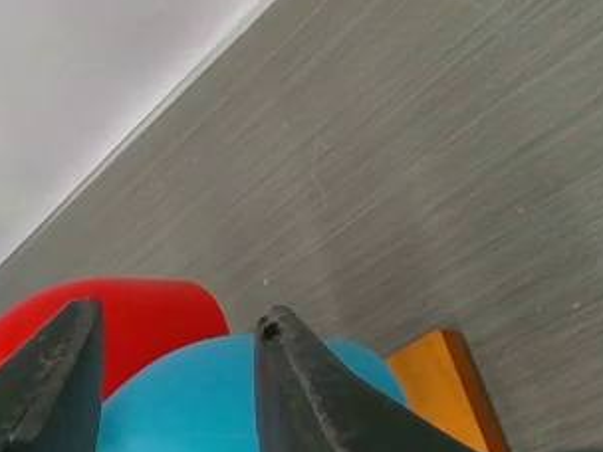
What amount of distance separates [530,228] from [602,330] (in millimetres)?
69

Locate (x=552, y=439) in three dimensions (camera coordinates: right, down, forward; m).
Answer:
(0.132, 0.114, 0.478)

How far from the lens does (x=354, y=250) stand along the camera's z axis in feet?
1.96

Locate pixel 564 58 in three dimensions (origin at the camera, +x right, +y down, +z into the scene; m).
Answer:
(0.147, -0.095, 0.507)

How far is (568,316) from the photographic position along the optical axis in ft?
1.58

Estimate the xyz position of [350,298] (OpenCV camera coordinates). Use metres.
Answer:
(0.031, 0.049, 0.592)

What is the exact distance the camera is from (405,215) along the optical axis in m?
0.57

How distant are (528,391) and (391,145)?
185 mm

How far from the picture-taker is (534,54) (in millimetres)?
522

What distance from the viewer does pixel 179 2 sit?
27.62 inches

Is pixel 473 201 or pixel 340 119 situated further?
pixel 340 119

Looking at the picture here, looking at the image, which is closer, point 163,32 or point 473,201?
point 473,201

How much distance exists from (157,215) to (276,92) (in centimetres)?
17.2

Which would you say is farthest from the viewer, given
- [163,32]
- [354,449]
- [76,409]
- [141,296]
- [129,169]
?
[129,169]

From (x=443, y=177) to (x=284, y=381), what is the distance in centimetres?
45.9

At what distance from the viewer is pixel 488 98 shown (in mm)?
539

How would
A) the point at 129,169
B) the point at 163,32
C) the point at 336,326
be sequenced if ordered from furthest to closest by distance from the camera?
1. the point at 129,169
2. the point at 163,32
3. the point at 336,326

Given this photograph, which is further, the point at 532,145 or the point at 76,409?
the point at 532,145

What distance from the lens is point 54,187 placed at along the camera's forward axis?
883mm

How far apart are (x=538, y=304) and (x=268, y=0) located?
344mm

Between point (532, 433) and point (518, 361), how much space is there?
39mm

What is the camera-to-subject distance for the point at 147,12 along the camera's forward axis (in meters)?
0.70

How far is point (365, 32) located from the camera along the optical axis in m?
0.62
